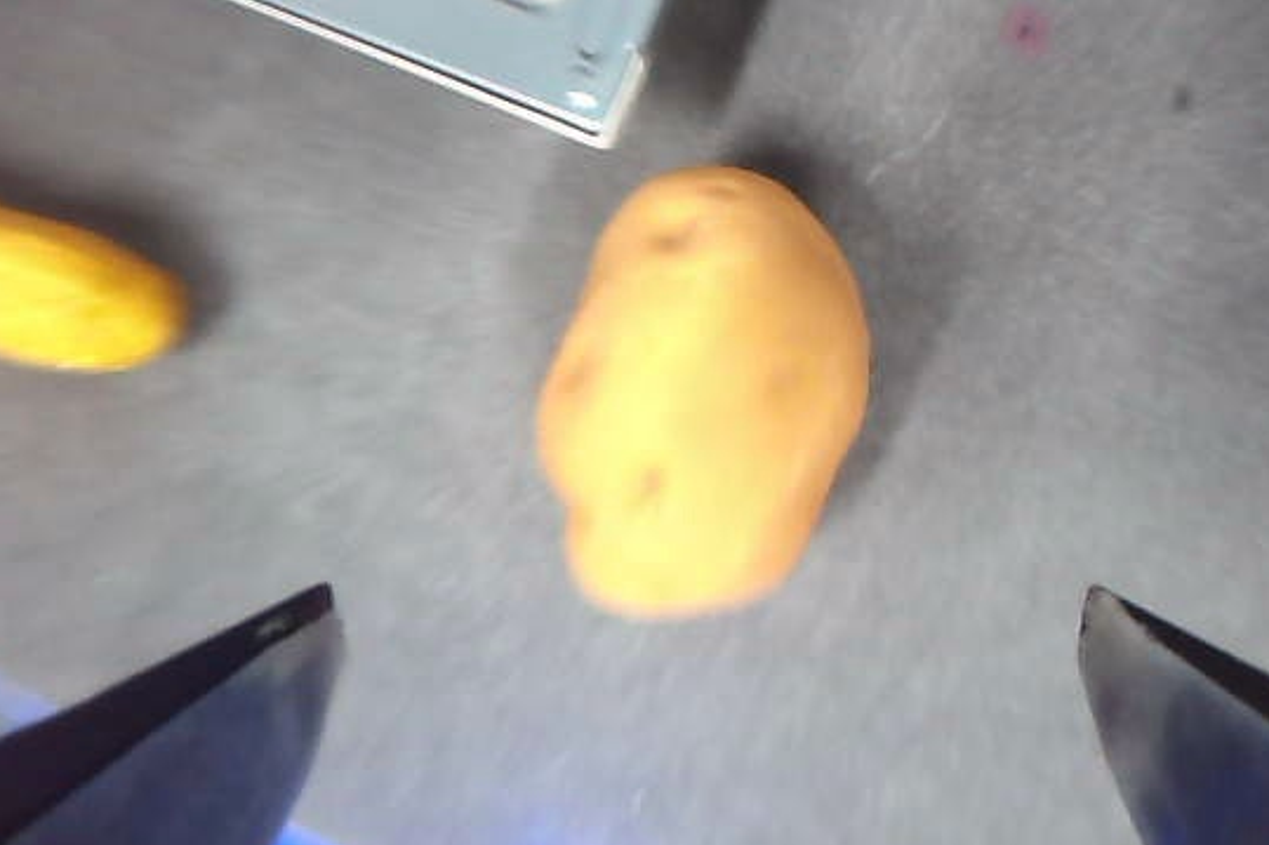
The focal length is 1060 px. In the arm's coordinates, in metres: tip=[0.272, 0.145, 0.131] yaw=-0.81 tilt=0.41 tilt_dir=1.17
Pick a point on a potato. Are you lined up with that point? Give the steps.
Potato: at (705, 394)
Spot straight below the gripper: (776, 542)
Offset right in the picture ≈ -0.013 m
Offset up in the picture ≈ 0.029 m
Picture right, in the arm's axes = (cos(yaw), sin(yaw)) = (cos(-0.81), sin(-0.81)) = (0.689, -0.724)
Picture up, in the arm's axes = (-sin(yaw), cos(yaw)) = (0.724, 0.689)
Move = offset right · picture right + offset up · picture up = -0.013 · (0.689, -0.724) + 0.029 · (0.724, 0.689) = (0.012, 0.029) m
New position = tip + move = (0.272, 0.145) + (0.012, 0.029) = (0.284, 0.174) m
Distance to move = √(0.012² + 0.029²) = 0.031 m
Lined up (within 0.02 m)? 0.031 ≥ 0.02, so no
